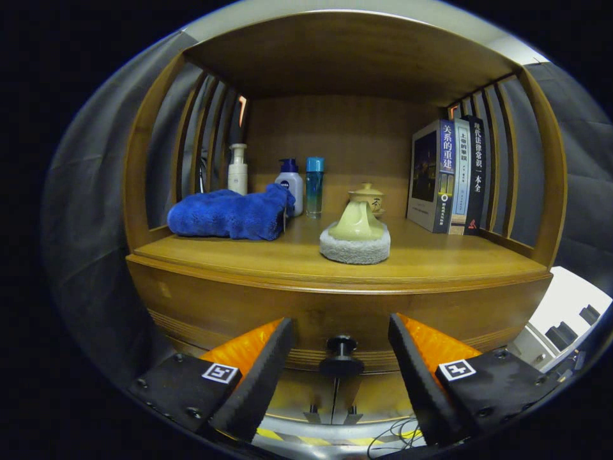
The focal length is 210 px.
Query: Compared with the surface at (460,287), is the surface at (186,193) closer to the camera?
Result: no
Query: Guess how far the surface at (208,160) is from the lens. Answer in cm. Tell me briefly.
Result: It's about 38.8 centimeters away.
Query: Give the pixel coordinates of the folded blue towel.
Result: (230,214)
